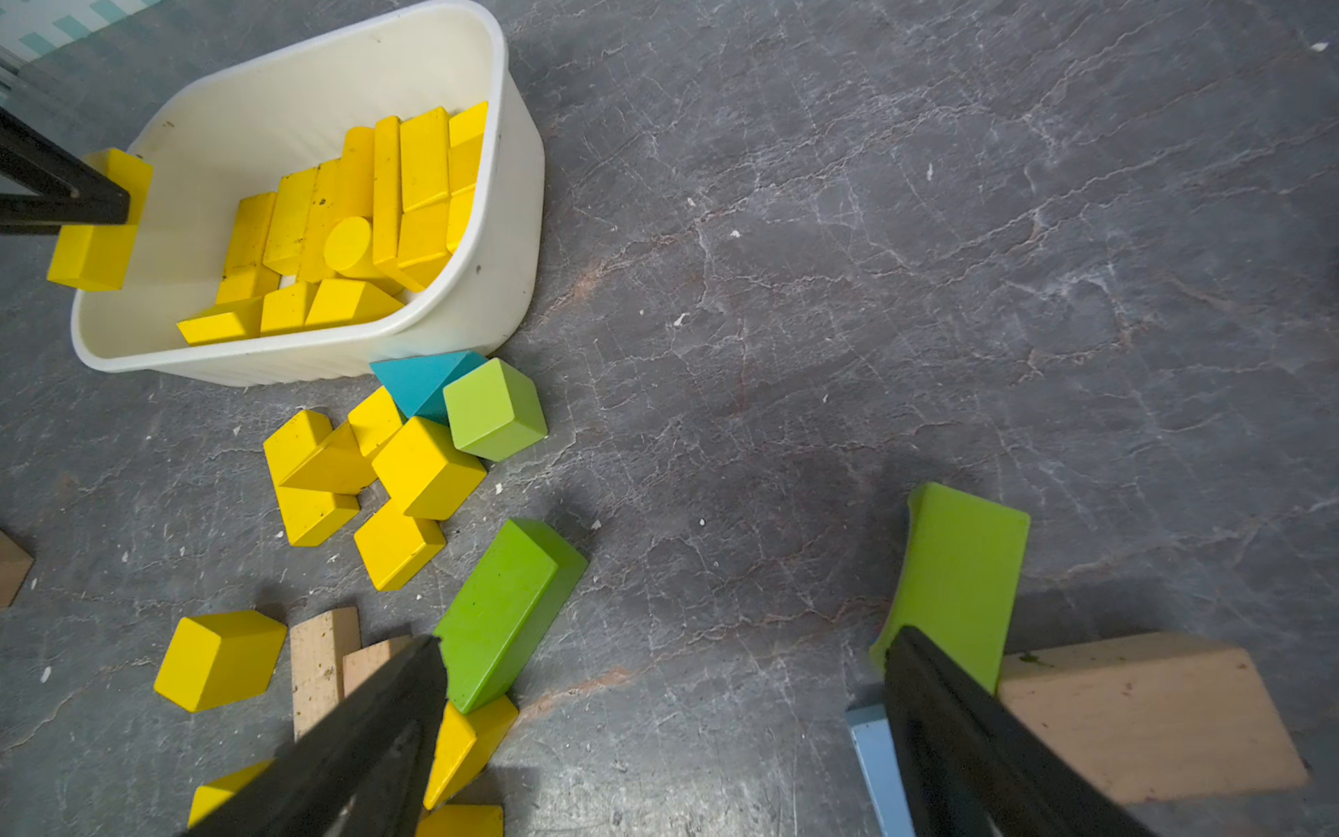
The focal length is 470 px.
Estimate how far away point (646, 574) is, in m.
0.195
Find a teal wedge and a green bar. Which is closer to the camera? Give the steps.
Teal wedge: at (425, 379), depth ~ 21.4 cm
Green bar: at (508, 609), depth ~ 17.7 cm
Compare the depths: 17.7 < 21.4
Answer: green bar
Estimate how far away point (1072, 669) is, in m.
0.130
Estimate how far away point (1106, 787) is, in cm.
12.1
